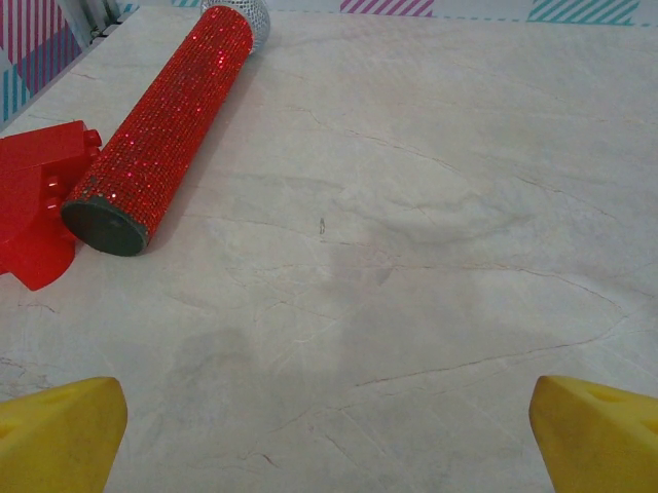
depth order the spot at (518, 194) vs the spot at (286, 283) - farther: the spot at (518, 194)
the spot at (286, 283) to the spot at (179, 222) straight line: 69 mm
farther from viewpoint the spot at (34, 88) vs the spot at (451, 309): the spot at (34, 88)
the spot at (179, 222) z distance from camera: 206 mm
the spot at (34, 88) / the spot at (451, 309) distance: 413 mm
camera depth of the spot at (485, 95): 275 mm
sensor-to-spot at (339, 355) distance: 159 mm
